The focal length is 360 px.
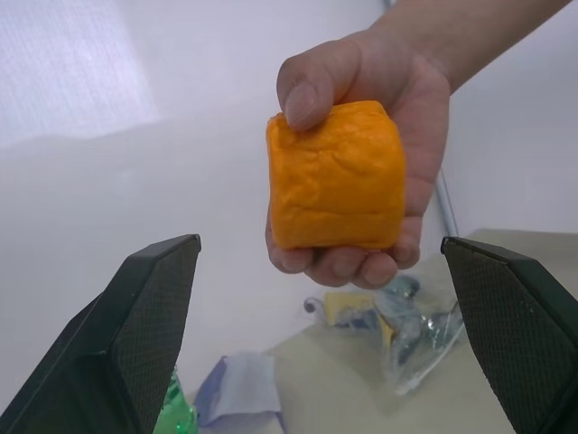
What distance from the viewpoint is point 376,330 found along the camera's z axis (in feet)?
1.616

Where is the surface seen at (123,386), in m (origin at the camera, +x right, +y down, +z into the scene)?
(-0.029, 0.029, 0.062)

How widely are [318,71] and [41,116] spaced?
22.56 inches

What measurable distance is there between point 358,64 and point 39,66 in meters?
0.578

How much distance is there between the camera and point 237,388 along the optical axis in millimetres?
469

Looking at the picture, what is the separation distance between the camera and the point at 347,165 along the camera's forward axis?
12.9 centimetres

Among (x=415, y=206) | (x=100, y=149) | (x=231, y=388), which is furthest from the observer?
(x=100, y=149)

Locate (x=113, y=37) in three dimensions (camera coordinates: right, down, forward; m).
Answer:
(-0.278, -0.288, 0.565)

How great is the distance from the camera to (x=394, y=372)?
1.413 feet

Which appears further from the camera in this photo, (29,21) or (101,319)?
(29,21)

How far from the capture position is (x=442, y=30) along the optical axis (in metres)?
0.193

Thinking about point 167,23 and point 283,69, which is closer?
point 283,69

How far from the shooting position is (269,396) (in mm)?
456

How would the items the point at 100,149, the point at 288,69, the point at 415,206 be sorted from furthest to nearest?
the point at 100,149, the point at 415,206, the point at 288,69

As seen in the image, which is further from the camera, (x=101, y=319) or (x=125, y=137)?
(x=125, y=137)

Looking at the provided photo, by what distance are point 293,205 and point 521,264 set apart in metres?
0.077

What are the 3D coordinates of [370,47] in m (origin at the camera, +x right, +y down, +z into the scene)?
(0.038, -0.079, 0.164)

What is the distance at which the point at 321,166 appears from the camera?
0.430 ft

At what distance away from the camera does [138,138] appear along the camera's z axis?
0.597 meters

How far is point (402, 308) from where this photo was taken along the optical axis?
1.599ft

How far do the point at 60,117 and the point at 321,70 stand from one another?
560mm

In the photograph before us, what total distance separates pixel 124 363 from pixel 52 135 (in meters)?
0.612

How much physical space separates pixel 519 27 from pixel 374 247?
0.162m
